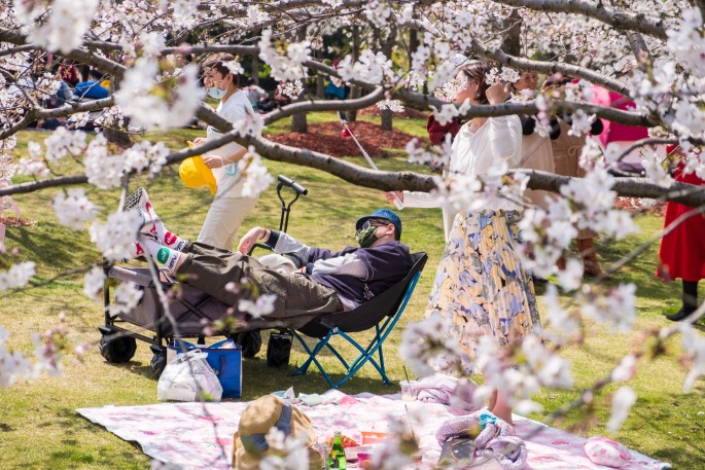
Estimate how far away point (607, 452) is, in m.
10.34
